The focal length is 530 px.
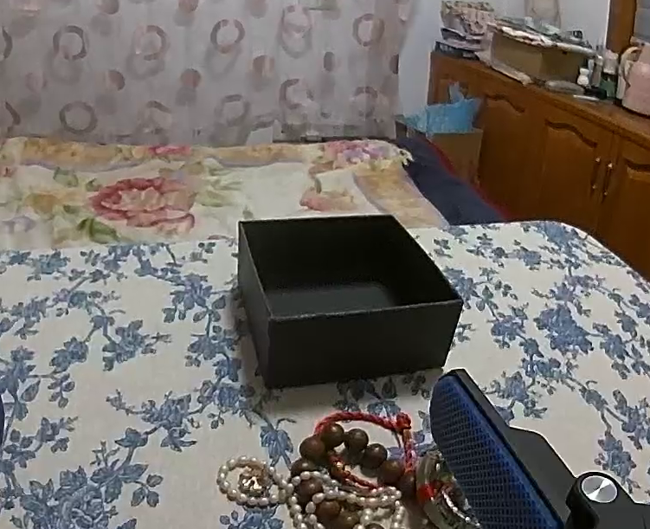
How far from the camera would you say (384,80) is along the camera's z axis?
2.320m

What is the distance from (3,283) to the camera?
1.278ft

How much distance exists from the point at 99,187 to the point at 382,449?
118.2 centimetres

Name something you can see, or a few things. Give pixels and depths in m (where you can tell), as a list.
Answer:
- flowered cover [168,186]: 1.286 m
- black box [345,299]

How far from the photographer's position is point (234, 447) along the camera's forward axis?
0.289 meters

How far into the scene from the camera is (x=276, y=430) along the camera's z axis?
0.997ft

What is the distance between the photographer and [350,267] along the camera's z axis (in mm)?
447

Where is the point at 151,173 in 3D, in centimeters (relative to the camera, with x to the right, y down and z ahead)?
(-45.5, -24.0, 134.3)

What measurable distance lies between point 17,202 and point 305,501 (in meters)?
1.120

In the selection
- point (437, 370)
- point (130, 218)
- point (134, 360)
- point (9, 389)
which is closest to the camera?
point (9, 389)

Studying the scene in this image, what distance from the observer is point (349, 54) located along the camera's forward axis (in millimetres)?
2217

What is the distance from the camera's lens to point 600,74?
1777mm

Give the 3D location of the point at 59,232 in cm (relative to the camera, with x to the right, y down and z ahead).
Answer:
(-55.0, -6.3, 101.0)

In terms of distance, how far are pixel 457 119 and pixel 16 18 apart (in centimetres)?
183.1

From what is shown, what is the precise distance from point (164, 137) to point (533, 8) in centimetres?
172.7

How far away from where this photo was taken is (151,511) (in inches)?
9.51

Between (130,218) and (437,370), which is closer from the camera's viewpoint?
(437,370)

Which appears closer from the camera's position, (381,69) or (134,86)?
(134,86)
